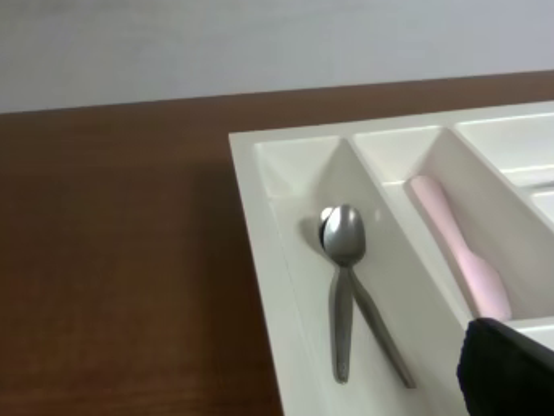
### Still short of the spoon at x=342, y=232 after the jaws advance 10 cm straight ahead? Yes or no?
Yes

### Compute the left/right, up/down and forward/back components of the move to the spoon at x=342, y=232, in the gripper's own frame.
It's 8.6 cm right, 12.6 cm down and 22.9 cm forward in the gripper's frame.

